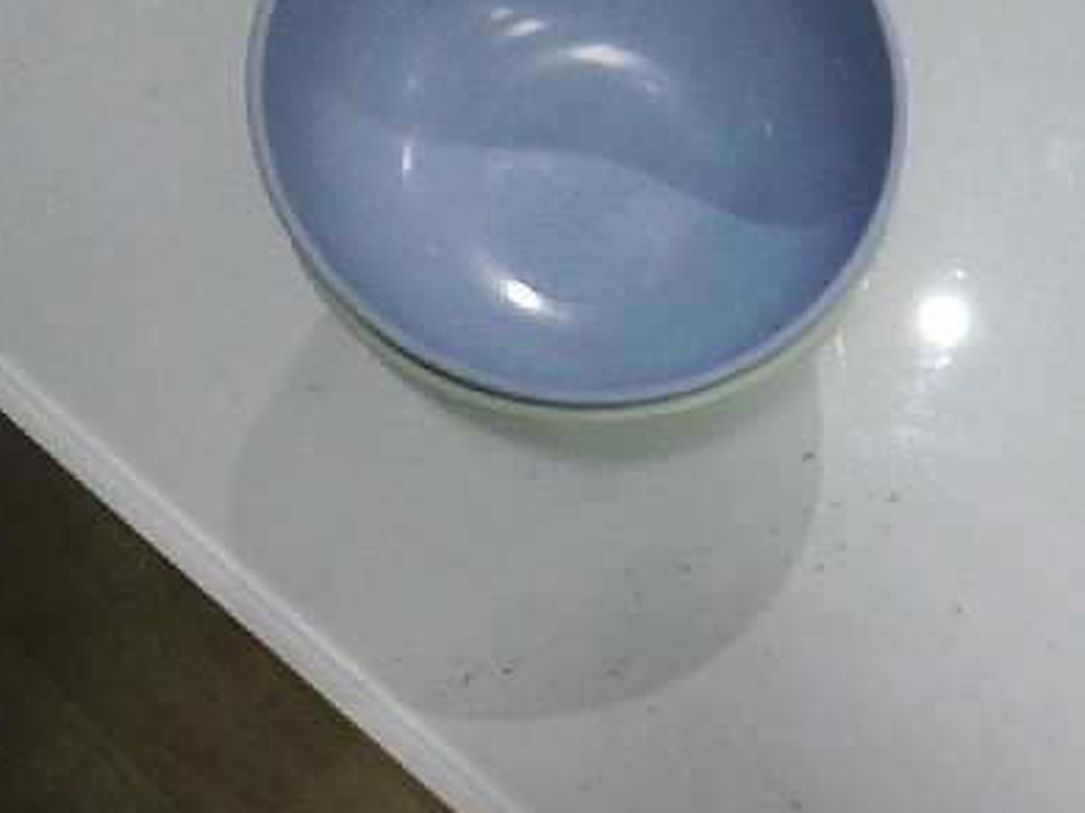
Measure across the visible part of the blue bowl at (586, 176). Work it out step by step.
Actual size ≈ 12.9 cm
Edges: (265, 177), (894, 177)
Size in the image = 894 − 265 = 629 px
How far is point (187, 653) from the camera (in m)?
1.103
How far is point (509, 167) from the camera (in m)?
0.335
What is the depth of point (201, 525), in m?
0.328
